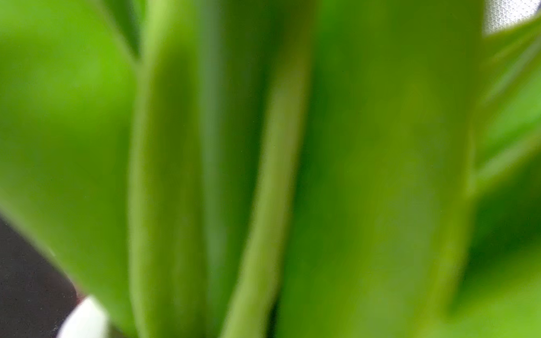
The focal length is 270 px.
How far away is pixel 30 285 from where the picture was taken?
0.846ft

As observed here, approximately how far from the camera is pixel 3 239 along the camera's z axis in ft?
0.78

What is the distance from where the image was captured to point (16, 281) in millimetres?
247

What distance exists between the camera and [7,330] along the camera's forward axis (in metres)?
0.25

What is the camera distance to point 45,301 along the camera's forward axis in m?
0.27

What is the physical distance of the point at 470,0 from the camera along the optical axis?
0.108ft

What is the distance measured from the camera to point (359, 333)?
0.126 feet
